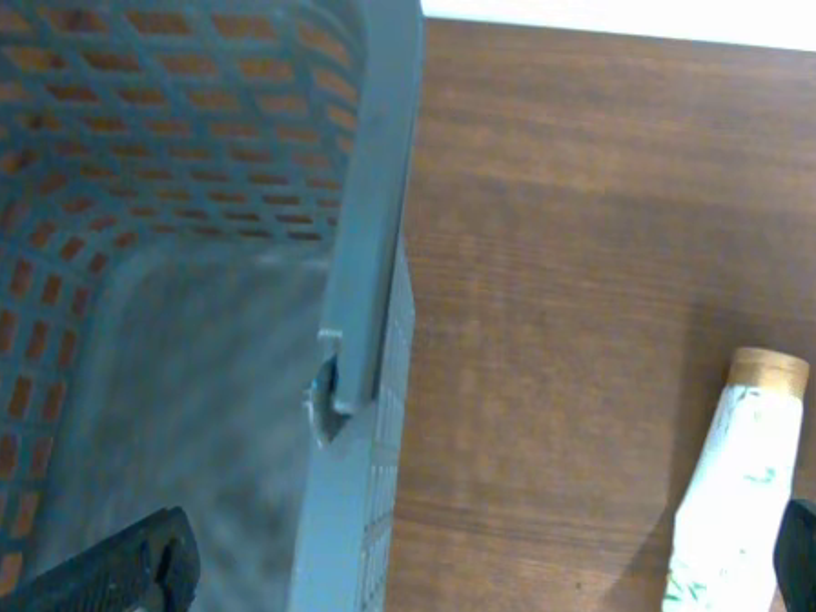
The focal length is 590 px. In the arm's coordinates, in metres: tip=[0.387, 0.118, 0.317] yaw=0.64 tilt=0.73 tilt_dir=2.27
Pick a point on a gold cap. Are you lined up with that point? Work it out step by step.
Gold cap: pixel (769, 370)
Going straight down, the gripper lands at: (513, 506)
Gap right in the picture: about 0.169 m
Gap up in the picture: about 0.088 m
Picture right, in the arm's axes = (cos(yaw), sin(yaw)) = (cos(0.64), sin(0.64)) = (0.802, 0.597)
Picture up, in the arm's axes = (-sin(yaw), cos(yaw)) = (-0.597, 0.802)
Move = gap right * picture right + gap up * picture up = 0.169 * (0.802, 0.597) + 0.088 * (-0.597, 0.802) = (0.083, 0.171) m
Goal = tip + move = (0.387, 0.118) + (0.083, 0.171) = (0.470, 0.289) m
Length of the move = sqrt(0.083^2 + 0.171^2) = 0.190 m
Lined up (within 0.02 m)? 0.190 >= 0.02, so no
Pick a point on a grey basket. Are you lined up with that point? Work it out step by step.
Grey basket: pixel (163, 317)
Going straight down, the gripper lands at: (513, 506)
Gap right in the picture: about -0.247 m
Gap up in the picture: about 0.125 m
Picture right, in the arm's axes = (cos(yaw), sin(yaw)) = (cos(0.64), sin(0.64)) = (0.802, 0.597)
Picture up, in the arm's axes = (-sin(yaw), cos(yaw)) = (-0.597, 0.802)
Move = gap right * picture right + gap up * picture up = -0.247 * (0.802, 0.597) + 0.125 * (-0.597, 0.802) = (-0.273, -0.047) m
Goal = tip + move = (0.387, 0.118) + (-0.273, -0.047) = (0.114, 0.071) m
Length of the move = sqrt((-0.273)^2 + (-0.047)^2) = 0.277 m
Lined up (within 0.02 m)? 0.277 >= 0.02, so no
